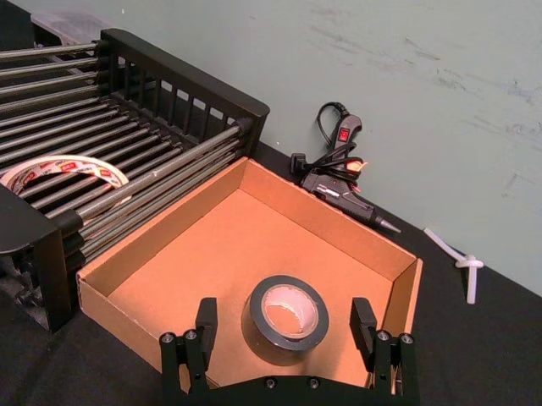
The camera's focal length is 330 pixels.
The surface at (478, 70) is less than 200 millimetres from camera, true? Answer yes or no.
No
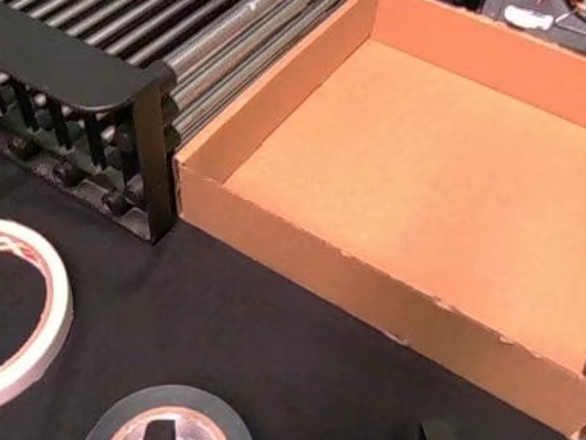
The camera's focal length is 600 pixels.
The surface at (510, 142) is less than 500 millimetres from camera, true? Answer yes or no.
Yes
